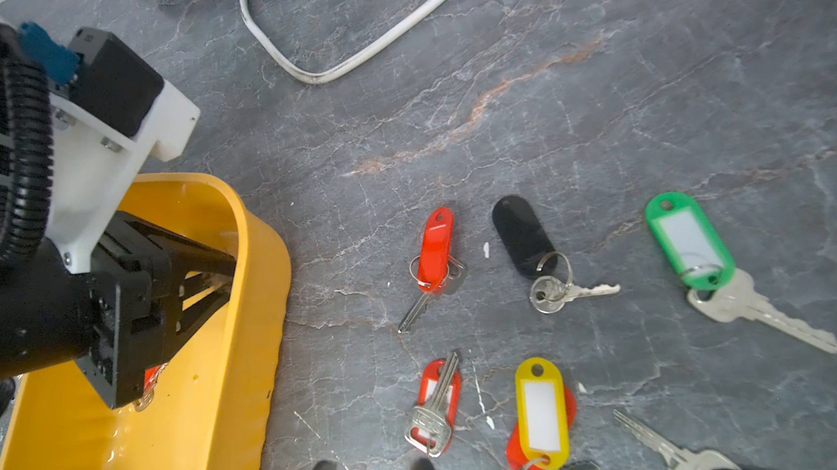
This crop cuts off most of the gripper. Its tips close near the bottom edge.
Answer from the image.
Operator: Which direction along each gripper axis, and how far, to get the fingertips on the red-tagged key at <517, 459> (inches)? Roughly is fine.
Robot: Right: 3 inches, down: 3 inches, forward: 2 inches
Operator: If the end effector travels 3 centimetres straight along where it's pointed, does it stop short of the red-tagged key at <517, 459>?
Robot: Yes
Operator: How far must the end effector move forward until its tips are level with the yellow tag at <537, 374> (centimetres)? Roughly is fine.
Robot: 8 centimetres
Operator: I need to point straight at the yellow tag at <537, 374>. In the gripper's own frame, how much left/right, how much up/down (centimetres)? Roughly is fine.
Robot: Right: 9 centimetres, down: 4 centimetres
